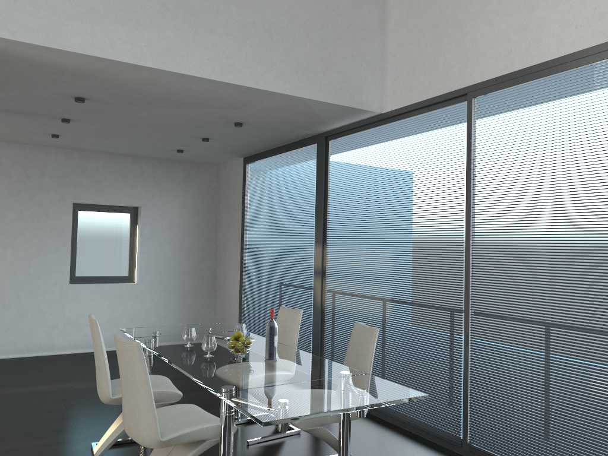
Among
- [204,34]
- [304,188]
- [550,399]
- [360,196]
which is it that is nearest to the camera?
[550,399]

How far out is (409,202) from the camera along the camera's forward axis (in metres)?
4.39

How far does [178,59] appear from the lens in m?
3.78

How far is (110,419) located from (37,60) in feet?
9.38

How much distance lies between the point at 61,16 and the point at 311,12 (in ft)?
6.39

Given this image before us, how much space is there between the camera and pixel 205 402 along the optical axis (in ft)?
16.2

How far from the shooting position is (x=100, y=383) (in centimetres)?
348

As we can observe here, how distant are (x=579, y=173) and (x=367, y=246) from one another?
6.76ft

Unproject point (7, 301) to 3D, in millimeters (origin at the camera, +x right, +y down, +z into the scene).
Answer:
(-3713, 918, 6592)

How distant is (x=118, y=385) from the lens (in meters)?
3.71

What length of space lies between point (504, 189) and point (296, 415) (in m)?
2.20

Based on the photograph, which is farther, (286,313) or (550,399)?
(286,313)

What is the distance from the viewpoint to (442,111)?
13.6 ft

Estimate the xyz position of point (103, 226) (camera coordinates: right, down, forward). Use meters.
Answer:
(-2.83, -0.02, 7.40)

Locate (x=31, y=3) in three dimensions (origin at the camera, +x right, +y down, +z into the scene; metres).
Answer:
(-1.71, -1.41, 3.30)

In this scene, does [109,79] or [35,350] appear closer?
[109,79]

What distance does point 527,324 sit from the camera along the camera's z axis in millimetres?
3406

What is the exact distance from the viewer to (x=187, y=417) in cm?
304

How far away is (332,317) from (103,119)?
3.04m

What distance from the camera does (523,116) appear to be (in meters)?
3.50

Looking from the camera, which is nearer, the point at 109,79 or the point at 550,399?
the point at 550,399

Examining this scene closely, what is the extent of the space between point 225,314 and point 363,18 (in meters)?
4.61

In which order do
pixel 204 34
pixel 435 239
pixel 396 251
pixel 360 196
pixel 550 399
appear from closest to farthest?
pixel 550 399, pixel 204 34, pixel 435 239, pixel 396 251, pixel 360 196
